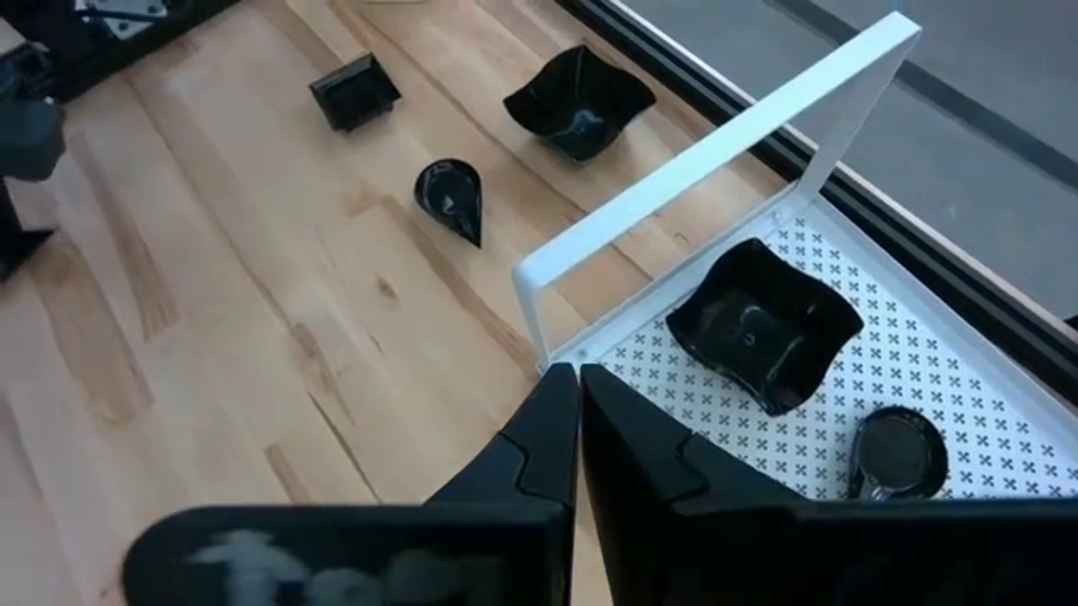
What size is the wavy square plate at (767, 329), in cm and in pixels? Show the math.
Physical size ≈ 8.7 cm
Edges: (704, 279), (826, 370)
Size in pixels = √((826 − 704)² + (370 − 279)²) = 152 px
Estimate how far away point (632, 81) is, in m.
0.406
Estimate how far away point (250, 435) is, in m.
0.364
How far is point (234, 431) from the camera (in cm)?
36.6
